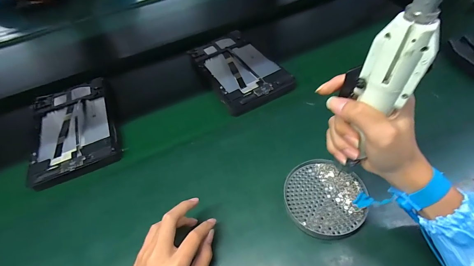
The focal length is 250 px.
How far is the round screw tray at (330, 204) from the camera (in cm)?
37.1
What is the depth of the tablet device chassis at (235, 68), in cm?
57.0
